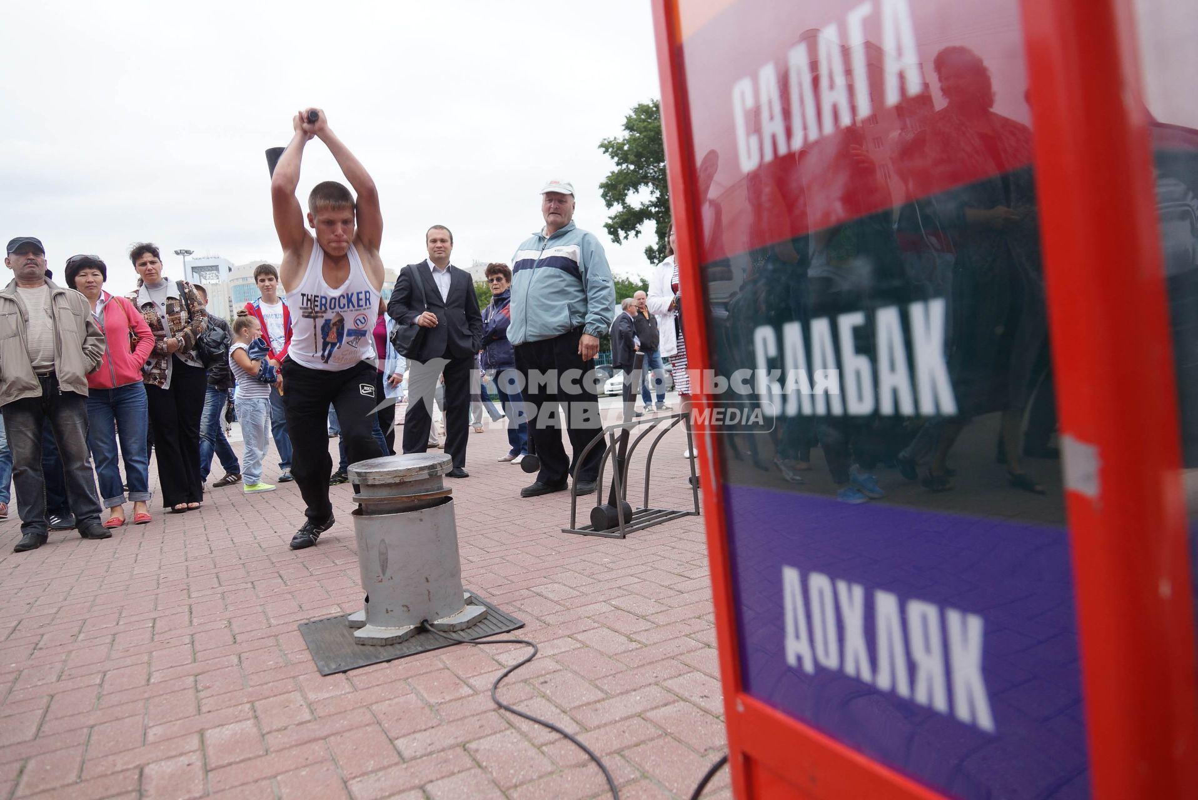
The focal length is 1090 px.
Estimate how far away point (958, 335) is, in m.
2.308
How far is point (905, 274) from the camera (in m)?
2.363
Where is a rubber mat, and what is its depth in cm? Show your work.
Location: (355, 654)
Endpoints: (309, 652), (523, 623)
Apparent size = √((523 - 309)² + (652 - 623)²) = 216 px
Real size ≈ 78.2 cm
Depth = focal length · real size / apparent size = 1090 · 78.2 / 216 = 394.6 cm
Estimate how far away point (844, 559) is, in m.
2.493
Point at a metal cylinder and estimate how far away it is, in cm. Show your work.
Location: (406, 549)
Endpoints: (399, 455), (413, 632)
Apparent size = √((413 - 399)² + (632 - 455)²) = 178 px
Real size ≈ 65.0 cm
Depth = focal length · real size / apparent size = 1090 · 65.0 / 178 = 398.0 cm
